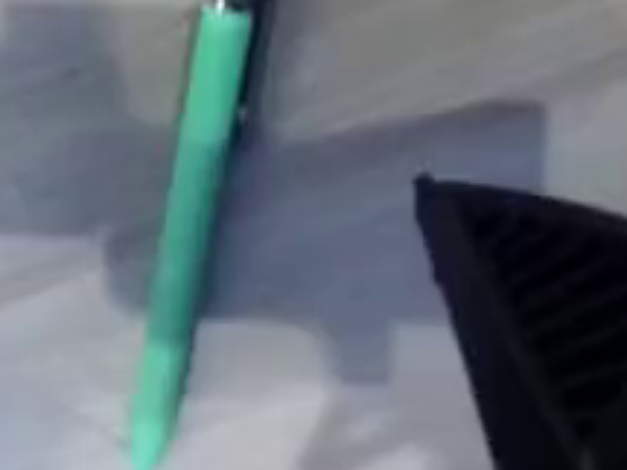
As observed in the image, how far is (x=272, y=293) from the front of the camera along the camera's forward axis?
23.9 centimetres

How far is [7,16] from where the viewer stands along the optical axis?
0.211 m

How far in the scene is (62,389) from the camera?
25.0 cm

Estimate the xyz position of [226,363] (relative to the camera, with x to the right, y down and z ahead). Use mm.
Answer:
(-20, 29, 247)

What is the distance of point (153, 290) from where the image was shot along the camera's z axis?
234mm

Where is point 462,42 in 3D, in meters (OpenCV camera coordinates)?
(0.029, -0.038, 0.215)

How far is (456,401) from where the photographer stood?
25.1 centimetres

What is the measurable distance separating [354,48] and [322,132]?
1.9 cm

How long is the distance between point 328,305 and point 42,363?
0.223ft

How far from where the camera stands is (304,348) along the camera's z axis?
245 millimetres

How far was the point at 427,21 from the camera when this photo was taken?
213mm

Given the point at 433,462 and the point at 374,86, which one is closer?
the point at 374,86

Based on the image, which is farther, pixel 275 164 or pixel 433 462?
pixel 433 462

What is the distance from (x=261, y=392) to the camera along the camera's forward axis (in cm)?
25.0

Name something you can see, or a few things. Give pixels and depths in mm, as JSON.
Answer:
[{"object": "pen", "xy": [199, 185], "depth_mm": 218}]

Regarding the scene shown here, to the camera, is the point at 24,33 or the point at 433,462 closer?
the point at 24,33

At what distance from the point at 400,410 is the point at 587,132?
0.075 m

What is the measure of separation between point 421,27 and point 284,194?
4.5 cm
